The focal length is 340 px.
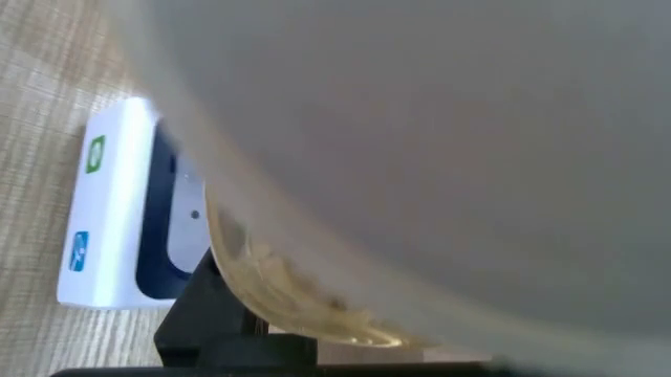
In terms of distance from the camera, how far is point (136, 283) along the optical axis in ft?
0.475

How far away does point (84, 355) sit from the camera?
172 millimetres

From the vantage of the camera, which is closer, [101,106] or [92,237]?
[92,237]

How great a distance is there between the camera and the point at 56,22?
18.0cm

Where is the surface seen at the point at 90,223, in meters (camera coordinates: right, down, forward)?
(-0.109, 0.016, 0.152)

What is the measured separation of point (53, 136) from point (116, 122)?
0.151 ft

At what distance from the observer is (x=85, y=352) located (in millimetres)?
172

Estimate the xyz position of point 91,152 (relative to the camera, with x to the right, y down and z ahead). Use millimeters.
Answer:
(-118, -17, 166)

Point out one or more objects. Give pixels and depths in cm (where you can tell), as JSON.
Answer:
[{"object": "scanner", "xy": [120, 209], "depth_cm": 14.4}, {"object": "bottle", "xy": [440, 157]}]

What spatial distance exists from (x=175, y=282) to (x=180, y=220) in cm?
2.8

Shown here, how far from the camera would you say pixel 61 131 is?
6.91 inches

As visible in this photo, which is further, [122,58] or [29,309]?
[122,58]

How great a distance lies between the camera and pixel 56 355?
164mm

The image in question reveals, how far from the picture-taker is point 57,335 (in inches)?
6.49

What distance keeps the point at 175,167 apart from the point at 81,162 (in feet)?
0.176

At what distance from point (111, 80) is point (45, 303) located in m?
0.123

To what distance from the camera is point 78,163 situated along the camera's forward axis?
0.179 metres
